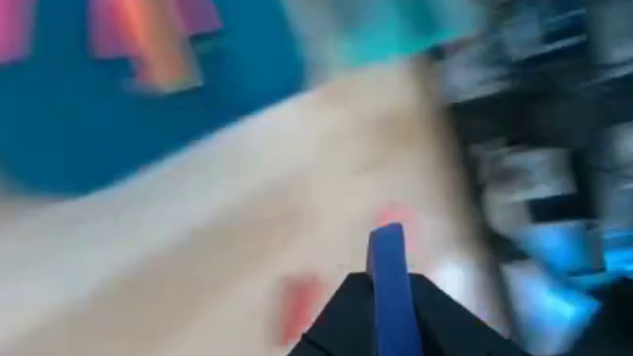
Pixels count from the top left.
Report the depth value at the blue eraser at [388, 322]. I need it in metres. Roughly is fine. 0.08 metres.
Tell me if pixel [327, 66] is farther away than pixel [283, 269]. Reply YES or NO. YES.
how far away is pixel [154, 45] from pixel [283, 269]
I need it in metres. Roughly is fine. 0.17 metres.
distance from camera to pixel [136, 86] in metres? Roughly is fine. 0.29 metres.
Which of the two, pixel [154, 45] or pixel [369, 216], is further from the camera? Pixel [369, 216].
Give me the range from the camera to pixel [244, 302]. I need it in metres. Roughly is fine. 0.33 metres.
